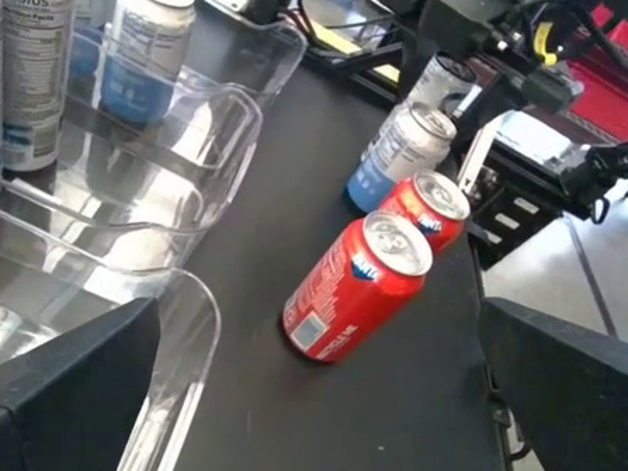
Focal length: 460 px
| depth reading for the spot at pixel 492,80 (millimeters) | 375 |
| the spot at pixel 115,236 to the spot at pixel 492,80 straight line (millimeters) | 323 |
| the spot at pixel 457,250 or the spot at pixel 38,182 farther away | spot at pixel 457,250 |
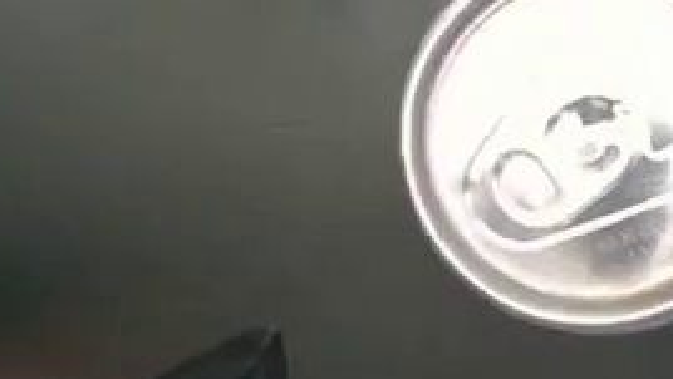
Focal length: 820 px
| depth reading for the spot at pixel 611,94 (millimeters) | 118 |
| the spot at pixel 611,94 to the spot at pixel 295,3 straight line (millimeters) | 159 |
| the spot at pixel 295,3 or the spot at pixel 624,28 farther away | spot at pixel 295,3 |
